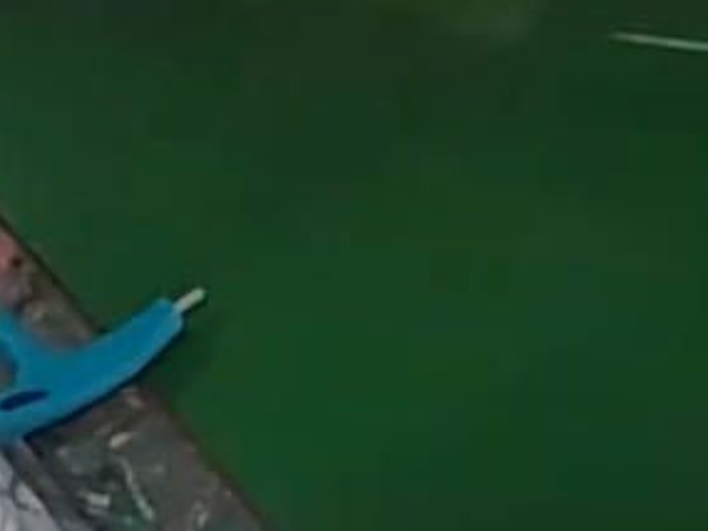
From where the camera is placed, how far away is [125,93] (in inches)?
34.97

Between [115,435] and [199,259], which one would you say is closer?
[115,435]

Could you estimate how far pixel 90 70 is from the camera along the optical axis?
898 mm

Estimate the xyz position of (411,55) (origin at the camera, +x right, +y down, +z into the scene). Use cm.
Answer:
(3.0, -11.0, 78.7)

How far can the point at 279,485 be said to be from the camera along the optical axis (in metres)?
0.78

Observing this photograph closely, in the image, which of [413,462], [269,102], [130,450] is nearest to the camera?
[130,450]

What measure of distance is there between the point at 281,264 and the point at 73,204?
0.16 metres

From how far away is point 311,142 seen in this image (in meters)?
0.83

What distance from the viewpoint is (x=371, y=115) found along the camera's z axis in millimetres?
807

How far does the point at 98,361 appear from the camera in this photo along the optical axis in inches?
21.70

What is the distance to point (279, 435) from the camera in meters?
0.79

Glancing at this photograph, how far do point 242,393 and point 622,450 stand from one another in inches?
9.22

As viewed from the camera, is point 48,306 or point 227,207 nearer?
point 48,306

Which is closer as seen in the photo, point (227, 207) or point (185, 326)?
point (185, 326)

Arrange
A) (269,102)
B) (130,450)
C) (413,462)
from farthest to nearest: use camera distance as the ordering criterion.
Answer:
1. (269,102)
2. (413,462)
3. (130,450)

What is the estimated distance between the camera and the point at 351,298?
790 millimetres

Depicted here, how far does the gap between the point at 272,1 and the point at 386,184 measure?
0.14m

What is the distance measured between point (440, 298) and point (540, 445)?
0.343 ft

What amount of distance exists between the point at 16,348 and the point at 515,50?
0.32 m

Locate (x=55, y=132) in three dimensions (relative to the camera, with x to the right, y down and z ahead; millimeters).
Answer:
(-182, -81, 906)

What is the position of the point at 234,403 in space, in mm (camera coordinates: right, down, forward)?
(-64, 73, 808)

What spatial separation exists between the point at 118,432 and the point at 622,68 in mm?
343

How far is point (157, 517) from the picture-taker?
0.53 m
